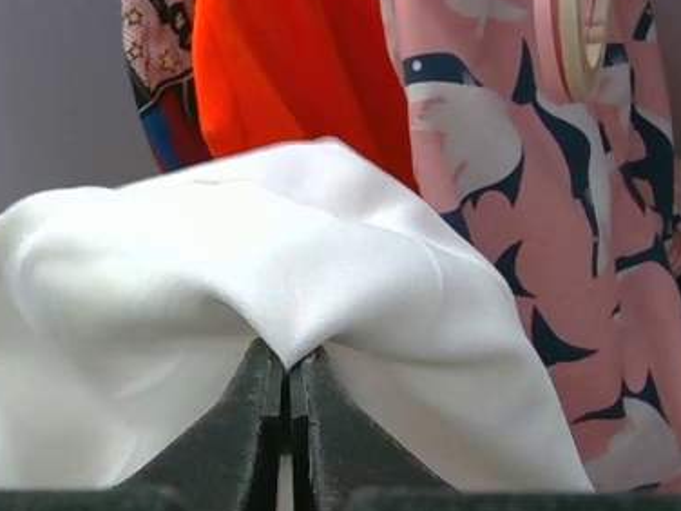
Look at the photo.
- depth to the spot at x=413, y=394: 15.3 cm
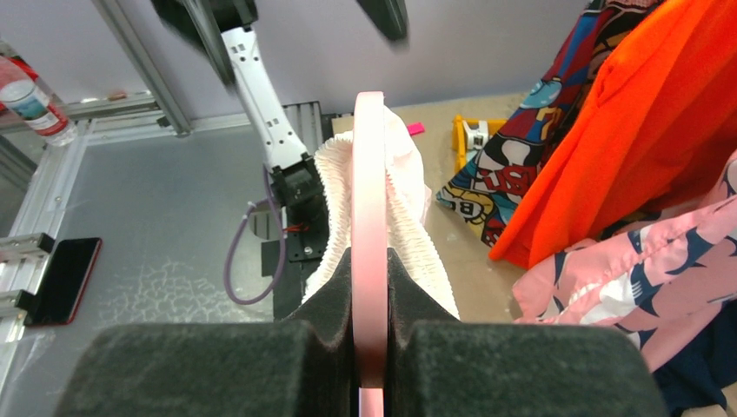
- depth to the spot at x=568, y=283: 40.0 cm
